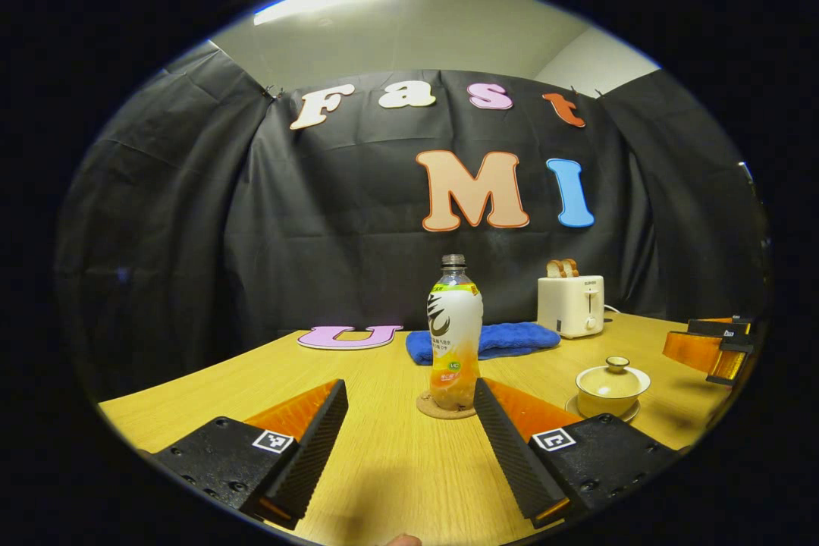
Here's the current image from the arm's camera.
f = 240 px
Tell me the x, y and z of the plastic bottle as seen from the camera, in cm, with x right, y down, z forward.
(4.9, 2.3, 24.6)

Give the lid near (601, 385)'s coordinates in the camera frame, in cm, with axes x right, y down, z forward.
(22.8, 14.7, 19.3)

